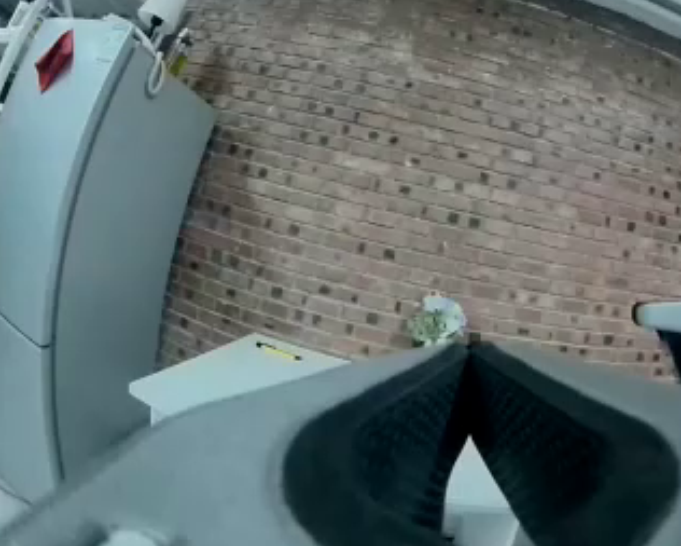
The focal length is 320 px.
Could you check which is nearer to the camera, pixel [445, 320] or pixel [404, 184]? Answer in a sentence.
The nearer one is pixel [445, 320].
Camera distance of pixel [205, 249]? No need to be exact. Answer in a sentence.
That's 54in.
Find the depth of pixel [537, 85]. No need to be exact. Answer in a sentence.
Its depth is about 39in.
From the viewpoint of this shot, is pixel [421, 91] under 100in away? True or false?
true
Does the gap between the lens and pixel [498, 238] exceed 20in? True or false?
true
